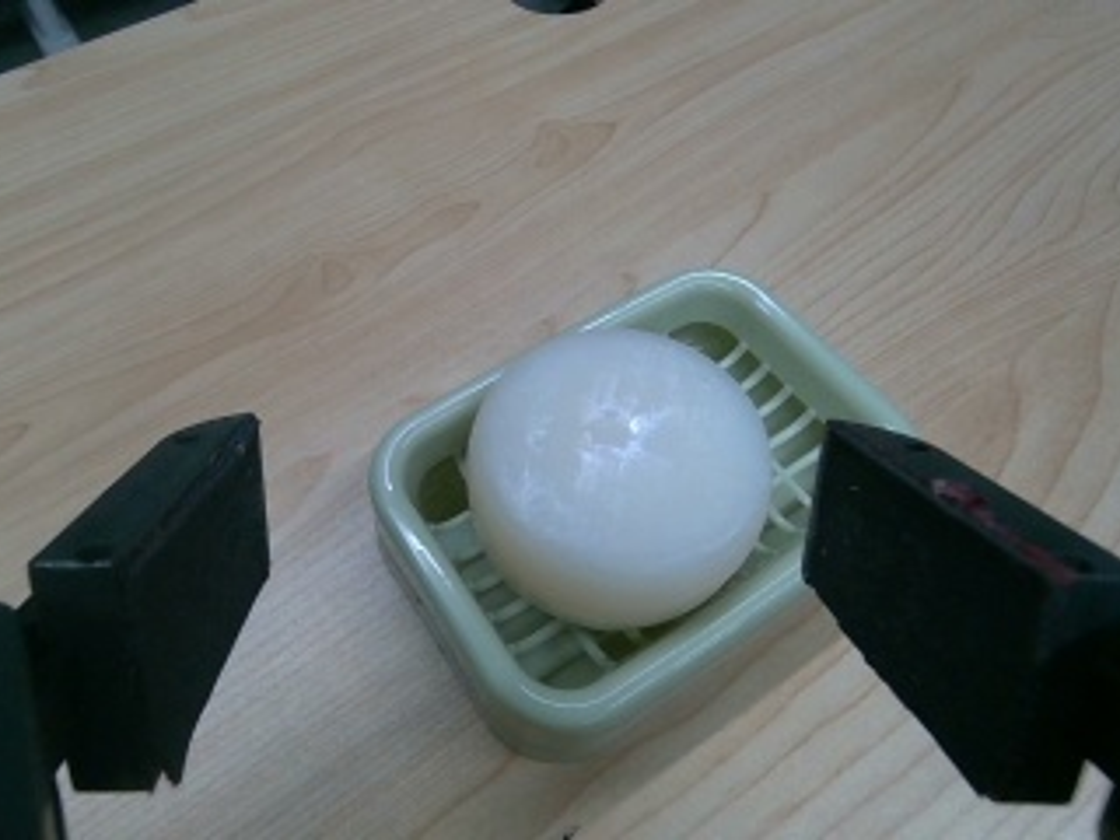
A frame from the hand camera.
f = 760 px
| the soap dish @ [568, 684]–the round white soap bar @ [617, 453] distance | 5 cm |
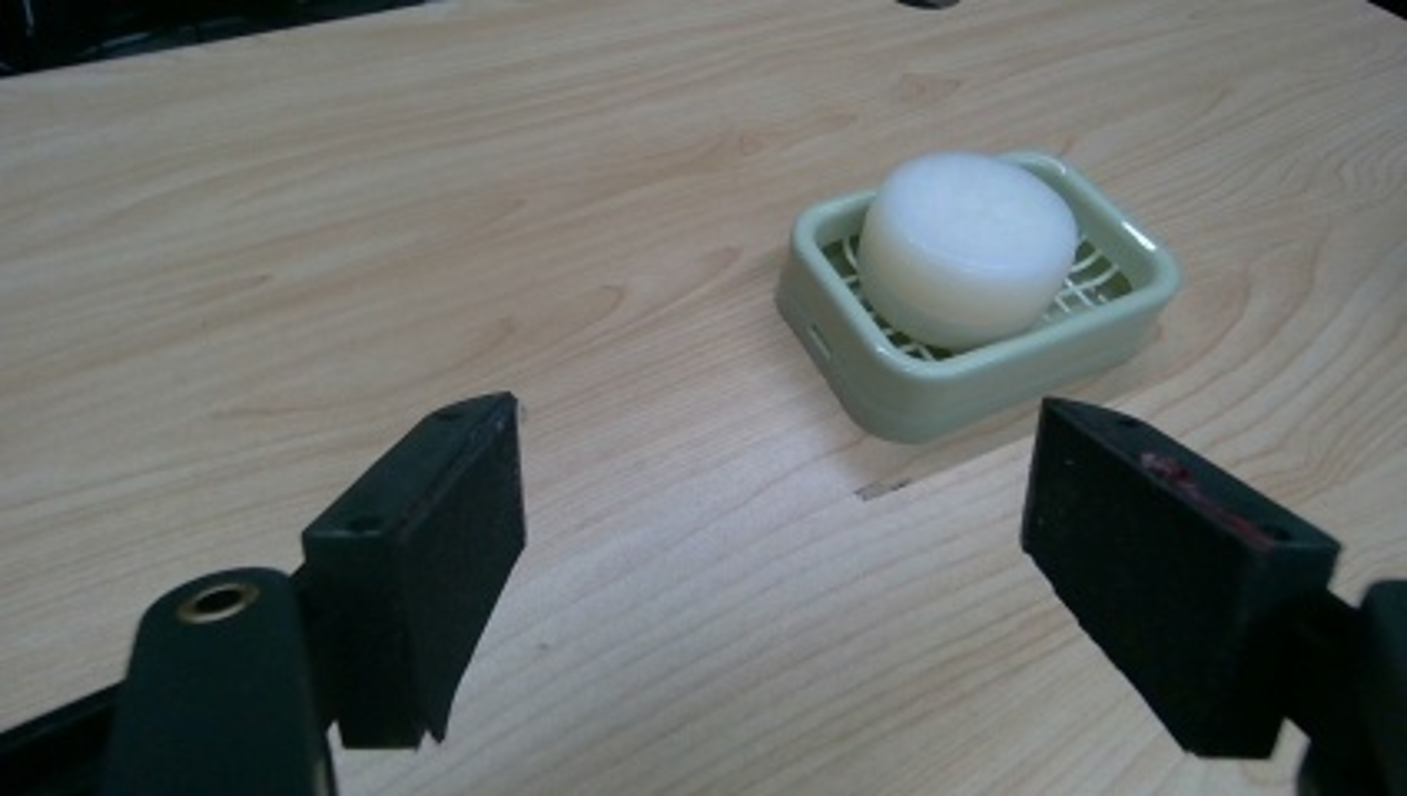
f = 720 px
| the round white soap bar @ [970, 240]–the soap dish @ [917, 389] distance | 5 cm |
